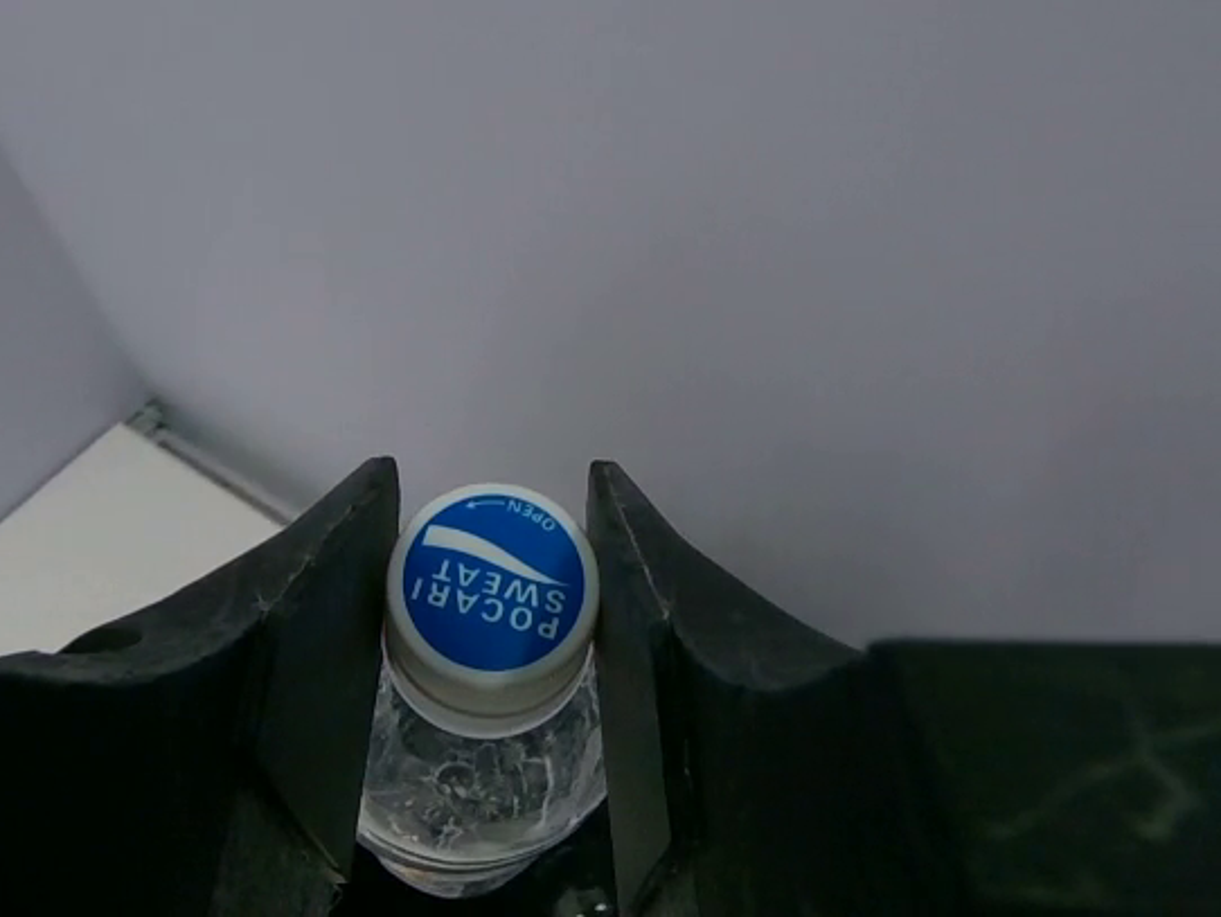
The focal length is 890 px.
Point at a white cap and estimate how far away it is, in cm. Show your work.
Location: (492, 602)
Edges: (492, 485), (492, 735)
Span in the image = 735 - 485 = 250 px
True span ≈ 3.4 cm
Distance from the camera = focal length * true span / span in the image = 890 * 3.4 / 250 = 12.1 cm
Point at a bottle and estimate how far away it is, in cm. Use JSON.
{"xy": [496, 539], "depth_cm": 12.2}
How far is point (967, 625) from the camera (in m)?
0.377
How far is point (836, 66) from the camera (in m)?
0.248
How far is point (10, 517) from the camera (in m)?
0.739
